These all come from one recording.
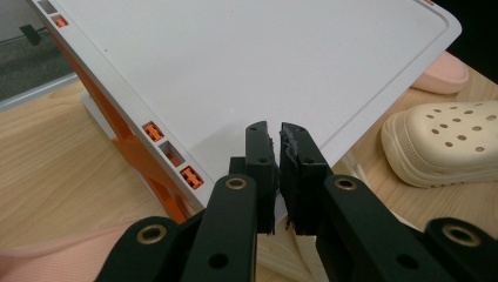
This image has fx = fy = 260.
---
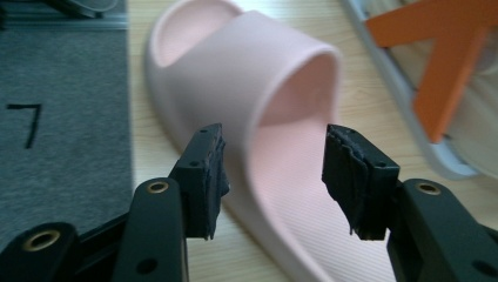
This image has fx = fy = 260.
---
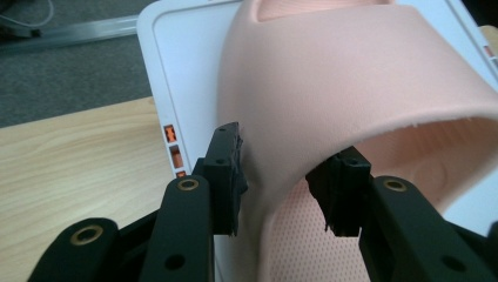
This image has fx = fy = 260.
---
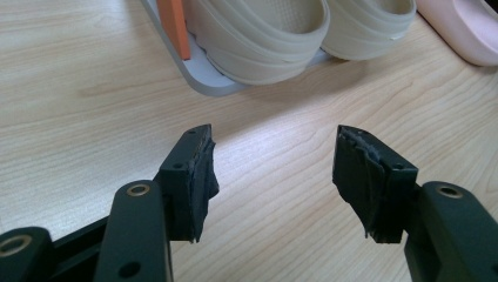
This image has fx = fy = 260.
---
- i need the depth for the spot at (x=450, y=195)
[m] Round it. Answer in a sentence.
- The camera is 0.07 m from the spot at (x=450, y=195).
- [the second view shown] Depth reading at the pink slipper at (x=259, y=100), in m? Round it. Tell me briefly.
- Roughly 0.13 m from the viewpoint.
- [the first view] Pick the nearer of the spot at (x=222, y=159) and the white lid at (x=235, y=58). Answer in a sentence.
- The spot at (x=222, y=159) is nearer.
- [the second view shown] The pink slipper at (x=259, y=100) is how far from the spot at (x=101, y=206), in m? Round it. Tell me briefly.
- Approximately 0.80 m.
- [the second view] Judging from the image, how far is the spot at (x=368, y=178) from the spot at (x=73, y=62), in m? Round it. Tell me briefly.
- Around 1.16 m.
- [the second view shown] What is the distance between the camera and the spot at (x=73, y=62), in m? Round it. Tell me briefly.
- Roughly 0.95 m.
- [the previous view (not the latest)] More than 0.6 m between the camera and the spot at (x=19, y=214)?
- No
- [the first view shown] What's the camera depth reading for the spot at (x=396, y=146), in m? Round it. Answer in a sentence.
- The camera is 0.30 m from the spot at (x=396, y=146).
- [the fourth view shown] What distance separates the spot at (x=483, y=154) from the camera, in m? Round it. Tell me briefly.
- 0.27 m or so.
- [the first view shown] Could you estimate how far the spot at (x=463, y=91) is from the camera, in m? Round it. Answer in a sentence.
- I'd say 0.43 m.
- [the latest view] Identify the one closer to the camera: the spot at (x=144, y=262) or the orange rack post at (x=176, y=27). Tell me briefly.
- The spot at (x=144, y=262), by the look of it.
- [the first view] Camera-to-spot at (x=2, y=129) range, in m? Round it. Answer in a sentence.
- The spot at (x=2, y=129) sits about 0.27 m away.
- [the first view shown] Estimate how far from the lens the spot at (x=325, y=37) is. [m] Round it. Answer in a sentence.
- I'd say 0.17 m.
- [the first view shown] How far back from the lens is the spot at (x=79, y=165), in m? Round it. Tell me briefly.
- Roughly 0.27 m from the viewpoint.
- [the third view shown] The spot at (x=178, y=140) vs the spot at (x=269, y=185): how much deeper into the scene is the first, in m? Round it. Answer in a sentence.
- The spot at (x=178, y=140) is farther by 0.05 m.
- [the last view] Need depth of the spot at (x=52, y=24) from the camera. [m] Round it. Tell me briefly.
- Around 0.18 m.
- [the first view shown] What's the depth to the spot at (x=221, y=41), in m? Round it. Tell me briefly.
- Around 0.15 m.
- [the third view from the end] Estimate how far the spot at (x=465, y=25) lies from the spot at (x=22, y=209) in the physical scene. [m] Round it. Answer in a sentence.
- My estimate is 0.99 m.
